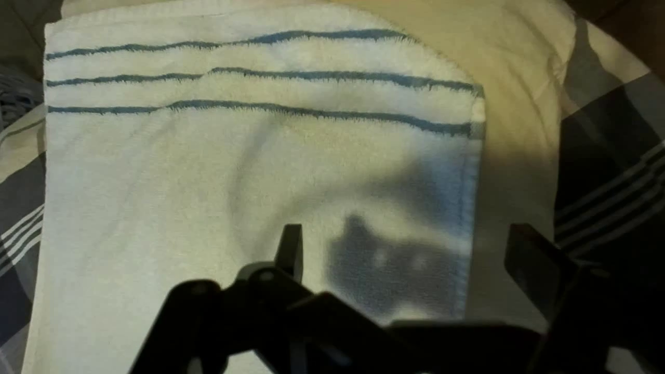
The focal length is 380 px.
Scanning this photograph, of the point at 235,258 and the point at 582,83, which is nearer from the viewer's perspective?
the point at 235,258

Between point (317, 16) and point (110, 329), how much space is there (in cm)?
28.8

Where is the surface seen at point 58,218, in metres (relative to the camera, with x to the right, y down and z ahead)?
(-0.251, 0.026, 0.346)

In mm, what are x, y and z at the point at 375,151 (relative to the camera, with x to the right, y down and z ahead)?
(25, -23, 230)

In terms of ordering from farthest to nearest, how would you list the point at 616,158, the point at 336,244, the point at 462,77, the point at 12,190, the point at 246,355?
the point at 12,190
the point at 616,158
the point at 246,355
the point at 336,244
the point at 462,77

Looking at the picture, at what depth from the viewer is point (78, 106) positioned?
1.059ft

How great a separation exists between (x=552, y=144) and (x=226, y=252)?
238 millimetres

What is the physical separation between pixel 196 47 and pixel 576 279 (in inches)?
10.62

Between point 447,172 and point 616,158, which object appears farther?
point 616,158

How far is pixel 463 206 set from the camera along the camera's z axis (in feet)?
0.713

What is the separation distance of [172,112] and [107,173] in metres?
0.088

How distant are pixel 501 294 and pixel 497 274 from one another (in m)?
0.013

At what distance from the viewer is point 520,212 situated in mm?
246

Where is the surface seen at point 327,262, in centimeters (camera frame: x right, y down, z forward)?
(-0.5, 4.5, 23.6)

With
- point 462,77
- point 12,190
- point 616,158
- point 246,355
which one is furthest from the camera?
point 12,190

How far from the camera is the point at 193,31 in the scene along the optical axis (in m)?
0.279

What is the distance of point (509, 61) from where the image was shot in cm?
24.8

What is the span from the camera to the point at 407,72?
21.6 centimetres

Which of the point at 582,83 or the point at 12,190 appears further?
the point at 12,190

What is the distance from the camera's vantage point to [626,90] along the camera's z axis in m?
0.343

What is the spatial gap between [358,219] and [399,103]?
2.89 inches

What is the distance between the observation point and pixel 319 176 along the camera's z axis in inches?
9.30

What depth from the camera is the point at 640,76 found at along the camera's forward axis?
14.10 inches
